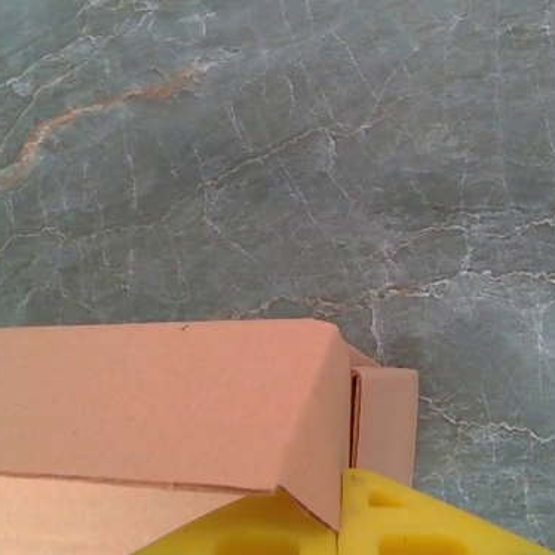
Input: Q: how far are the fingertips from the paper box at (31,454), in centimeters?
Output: roughly 4.7 centimeters
